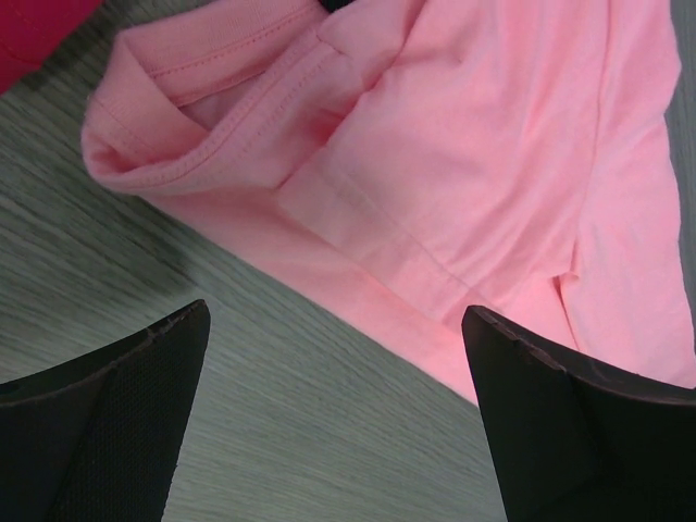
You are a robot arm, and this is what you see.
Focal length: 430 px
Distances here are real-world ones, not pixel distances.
Between the point at 8,265 and the point at 230,17, the distance is 10.0 cm.
Checking the point at 8,265 against the point at 381,410, the one with less depth is the point at 8,265.
Of the point at 402,29 and the point at 12,221, the more distant from the viewpoint is the point at 402,29.
The point at 402,29 lies at a distance from the point at 140,162 of about 9.8 cm.
In camera coordinates, the point at 140,162 has a depth of 12.4 cm.
In this image, the depth of the point at 88,77 is roughly 11.7 cm.
The point at 230,17 is at a depth of 12.8 cm.
